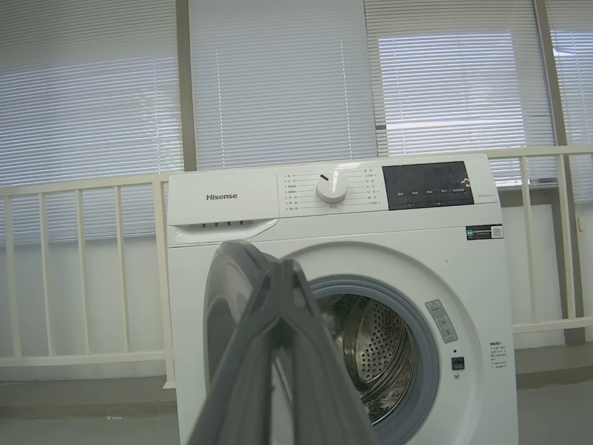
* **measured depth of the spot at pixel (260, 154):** 1.25m
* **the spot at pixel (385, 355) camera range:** 0.54m
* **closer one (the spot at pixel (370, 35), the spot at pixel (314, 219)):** the spot at pixel (314, 219)
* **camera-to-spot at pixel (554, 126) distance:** 1.22m
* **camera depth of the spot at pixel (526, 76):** 1.24m
